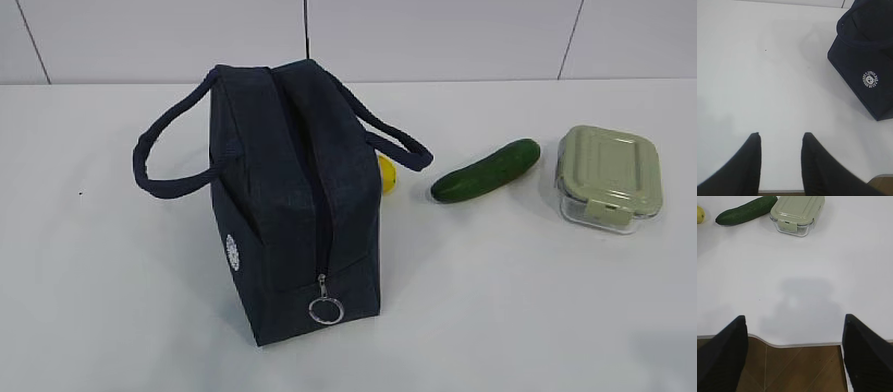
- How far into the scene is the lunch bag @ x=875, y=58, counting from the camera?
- 0.389 meters
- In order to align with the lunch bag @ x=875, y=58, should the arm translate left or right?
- Right
